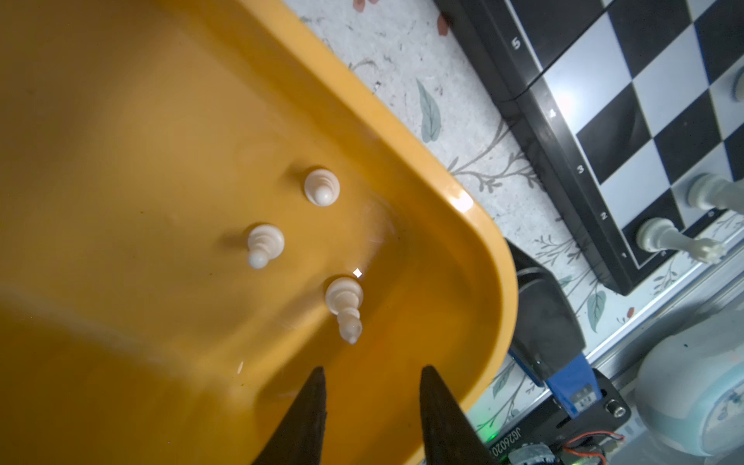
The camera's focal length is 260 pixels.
where's the yellow tray at <174, 110> from the tool tip, lateral vertical and depth
Use cm. No need to be exact. -> 8 cm left, 8 cm up, 5 cm forward
Distance the end effector must still advance to draw level with the white chessman at <660, 236> (cm)? No need to be exact. -> 6 cm
I need to center on the white chessman at <660, 236>. Shift left or right? -> right
Using the camera on the wrist, should the hand be nudged up or down to point right at the white chessman at <660, 236>? -> up
